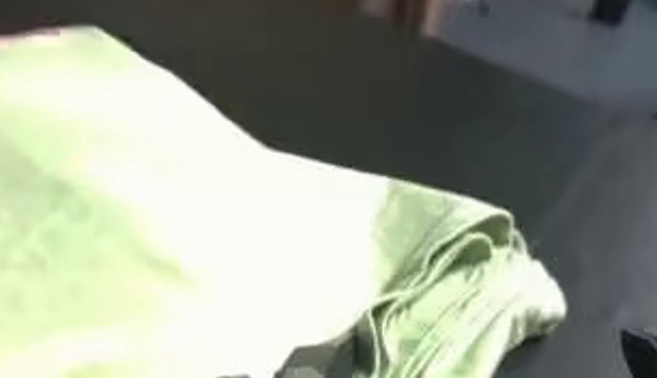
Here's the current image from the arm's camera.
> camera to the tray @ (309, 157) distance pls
No tray in view.
> Point to the shirt, then give the depth in inches.
(28, 228), 9.7 in
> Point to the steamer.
Not found.
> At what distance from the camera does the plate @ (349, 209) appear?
Plate not found.
> Distance of pixel (366, 63) from the lens?
Approximately 20.7 in.
> How far is pixel (333, 267) from me, looking through this camera?
Approximately 10.1 in.
